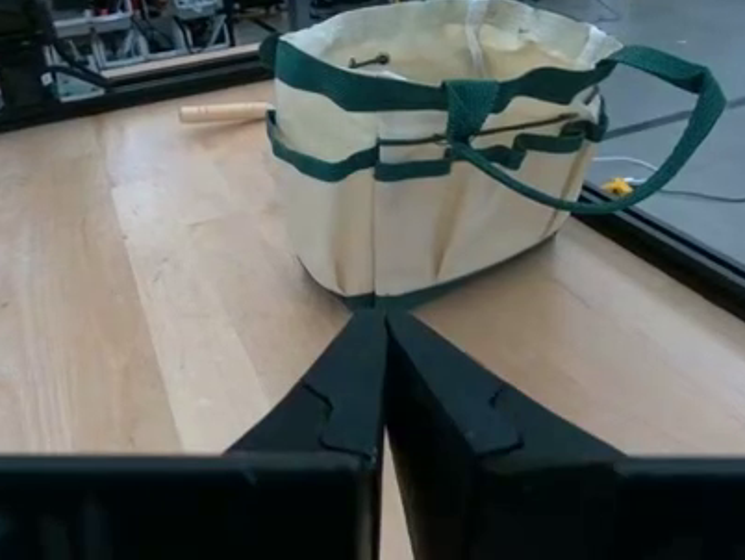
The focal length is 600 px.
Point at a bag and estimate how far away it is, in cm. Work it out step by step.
Location: (438, 123)
Endpoints: (280, 191), (671, 57)
Size in the image = √((671 − 280)² + (191 − 57)²) = 413 px
Physical size ≈ 20.1 cm
Distance = focal length × physical size / size in the image = 600 × 20.1 / 413 = 29.2 cm
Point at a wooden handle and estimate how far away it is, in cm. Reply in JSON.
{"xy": [228, 112], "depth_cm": 62.5}
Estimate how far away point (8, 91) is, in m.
0.654
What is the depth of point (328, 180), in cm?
29.3
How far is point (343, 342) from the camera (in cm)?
8.9
